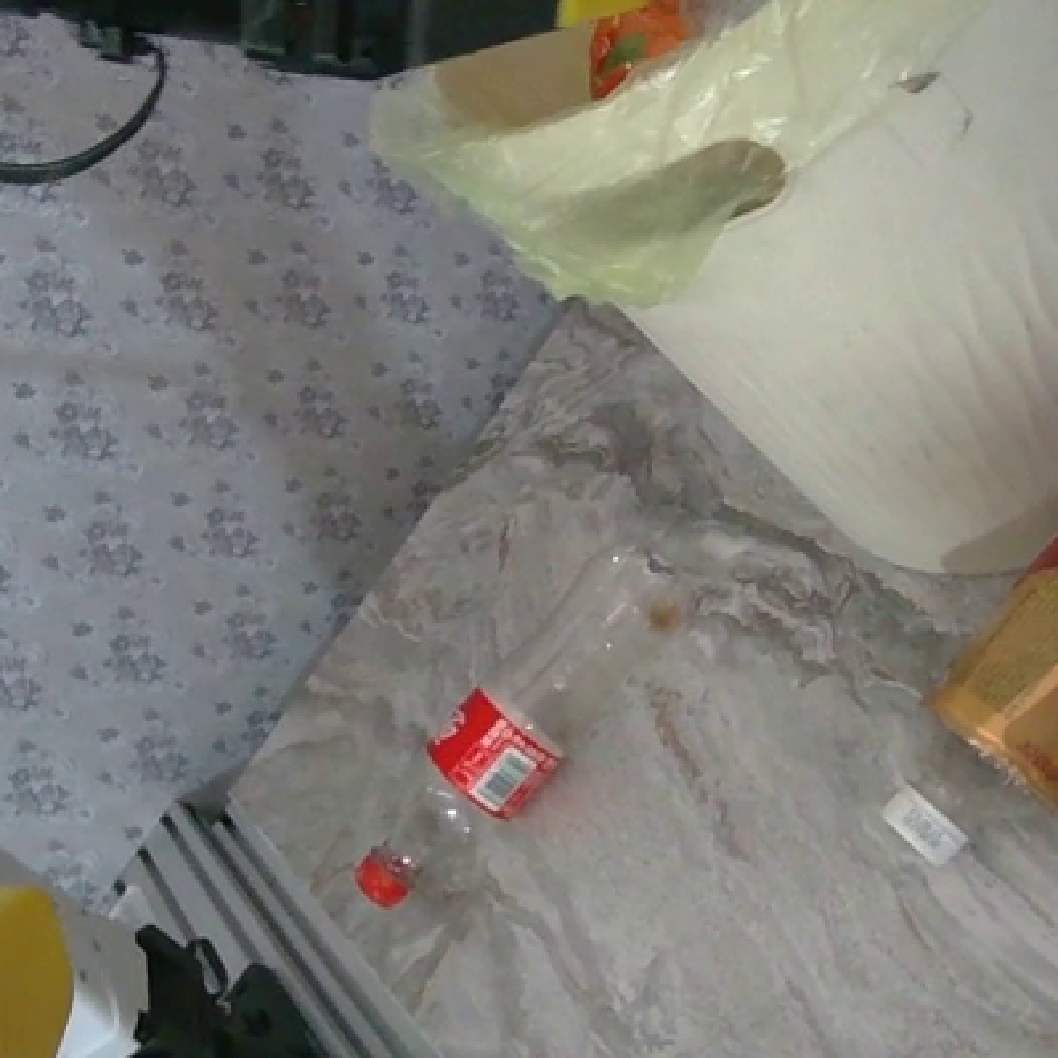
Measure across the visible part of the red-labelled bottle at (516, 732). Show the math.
Physical size ≈ 24.5 cm
Edge pixels: (372, 900), (665, 561)
Size in pixels = √((665 - 372)² + (900 - 561)²) = 448 px
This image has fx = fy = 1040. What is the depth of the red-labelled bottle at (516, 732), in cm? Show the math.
Distance = focal length · physical size / size in pixels = 1040 · 24.5 / 448 = 56.9 cm
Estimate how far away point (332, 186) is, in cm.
77.7
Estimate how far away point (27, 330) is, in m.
0.68
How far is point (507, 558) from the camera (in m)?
0.72
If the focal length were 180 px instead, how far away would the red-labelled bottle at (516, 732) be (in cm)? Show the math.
Distance = focal length · physical size / size in pixels = 180 · 24.5 / 448 = 9.8 cm
